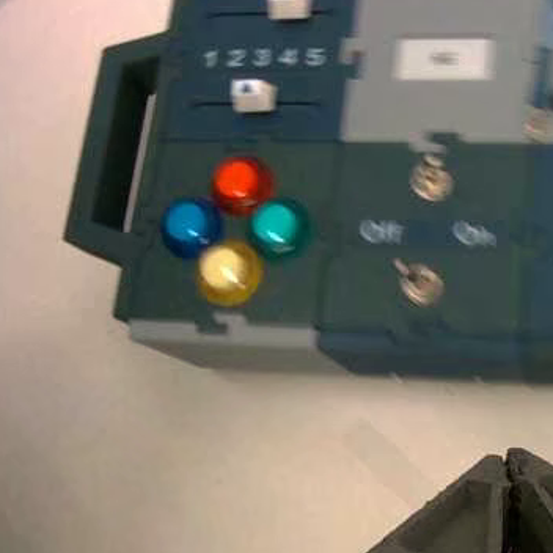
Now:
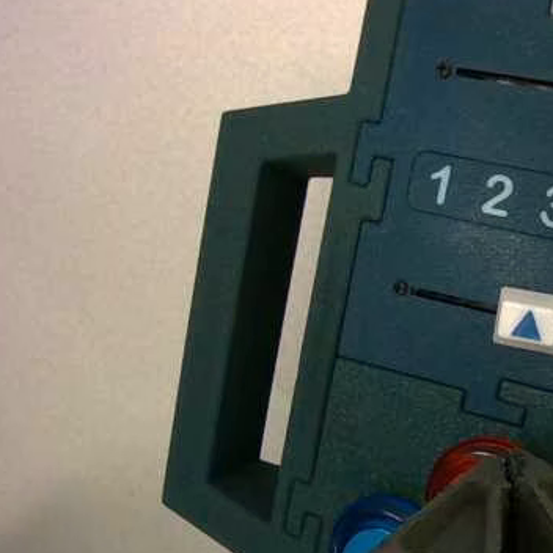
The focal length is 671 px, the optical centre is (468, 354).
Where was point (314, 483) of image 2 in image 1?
[151, 204]
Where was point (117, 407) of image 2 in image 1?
[22, 299]
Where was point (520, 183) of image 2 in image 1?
[244, 51]
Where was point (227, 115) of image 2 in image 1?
[105, 50]
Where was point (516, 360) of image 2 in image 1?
[251, 122]
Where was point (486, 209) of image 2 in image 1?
[231, 64]
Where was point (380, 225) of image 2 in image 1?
[182, 80]
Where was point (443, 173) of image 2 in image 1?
[210, 54]
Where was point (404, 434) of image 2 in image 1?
[198, 167]
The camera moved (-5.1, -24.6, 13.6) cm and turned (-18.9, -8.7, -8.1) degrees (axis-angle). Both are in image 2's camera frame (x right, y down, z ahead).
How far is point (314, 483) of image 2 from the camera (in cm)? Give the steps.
Match in image 1: (151, 204)
Lens distortion: small
Without the rotation = (151, 204) rotated by (18.9, 8.7, 8.1) degrees = (274, -82)
Disparity in y = -82 - 483 = -565 px
Pixels from centre = -82 - 354 = -436 px
Depth = (focal length * move down - pixels from centre * move ahead) / disparity = (671 * (-24.6) - (-436) * 13.6) / (-565) = (-16506.6 - (-5929.6)) / (-565) = -10577 / (-565) = 18.7 cm
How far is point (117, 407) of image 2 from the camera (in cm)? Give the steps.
Match in image 1: (22, 299)
Lens distortion: small
Without the rotation = (22, 299) rotated by (18.9, 8.7, 8.1) degrees = (150, 18)
Disparity in y = 18 - 407 = -389 px
Pixels from centre = 18 - 354 = -336 px
Depth = (focal length * move down - pixels from centre * move ahead) / disparity = (671 * (-24.6) - (-336) * 13.6) / (-389) = (-16506.6 - (-4569.6)) / (-389) = -11937 / (-389) = 30.7 cm
